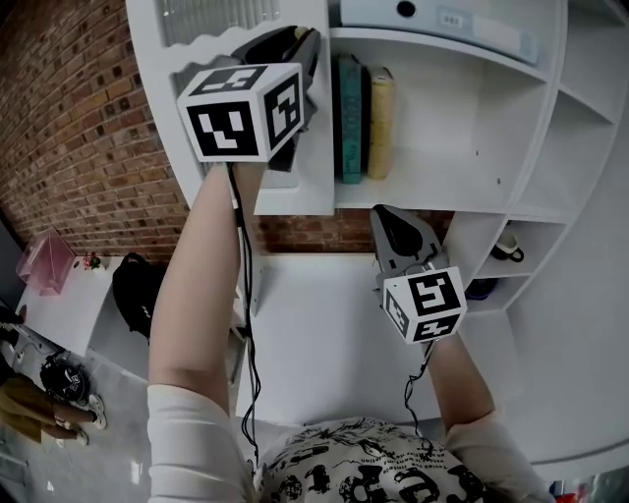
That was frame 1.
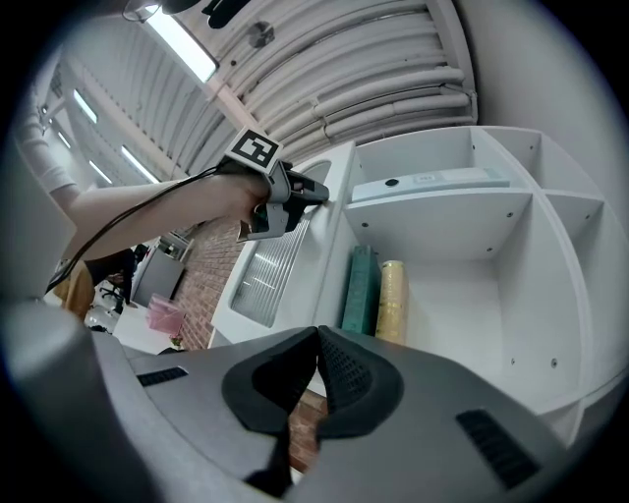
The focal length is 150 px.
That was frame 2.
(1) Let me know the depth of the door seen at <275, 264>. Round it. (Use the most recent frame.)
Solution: About 32 centimeters.
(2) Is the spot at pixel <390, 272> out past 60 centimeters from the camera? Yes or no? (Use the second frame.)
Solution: no
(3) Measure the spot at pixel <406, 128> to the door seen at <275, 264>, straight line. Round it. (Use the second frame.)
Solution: Straight line: 133 centimeters.
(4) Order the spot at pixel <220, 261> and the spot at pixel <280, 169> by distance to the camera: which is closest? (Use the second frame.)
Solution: It's the spot at pixel <280, 169>.
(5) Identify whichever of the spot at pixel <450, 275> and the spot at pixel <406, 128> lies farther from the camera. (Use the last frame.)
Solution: That would be the spot at pixel <406, 128>.
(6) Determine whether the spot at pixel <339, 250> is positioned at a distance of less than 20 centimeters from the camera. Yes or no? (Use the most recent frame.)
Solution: no
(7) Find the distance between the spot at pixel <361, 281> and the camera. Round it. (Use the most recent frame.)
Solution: Approximately 30 centimeters.
